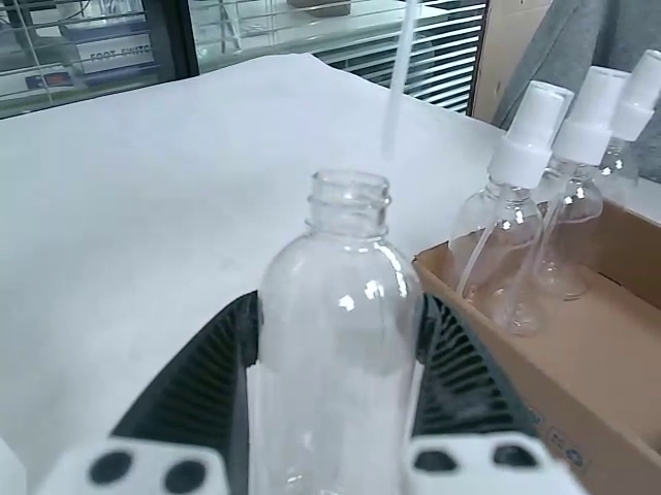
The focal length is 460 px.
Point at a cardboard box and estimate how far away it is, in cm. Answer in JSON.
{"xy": [586, 375], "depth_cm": 26.4}
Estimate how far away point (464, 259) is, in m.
0.241
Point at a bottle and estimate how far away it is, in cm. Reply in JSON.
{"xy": [497, 231], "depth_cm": 22.7}
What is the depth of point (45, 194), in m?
0.408
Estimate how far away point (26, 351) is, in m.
0.268
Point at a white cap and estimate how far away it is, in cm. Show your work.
Pixel: (522, 157)
Opposite edges: (510, 125), (551, 145)
Size in the image = √((551 - 510)² + (145 - 125)²) = 46 px
Actual size ≈ 1.9 cm
Depth = focal length × actual size / size in the image = 460 × 1.9 / 46 = 19.0 cm
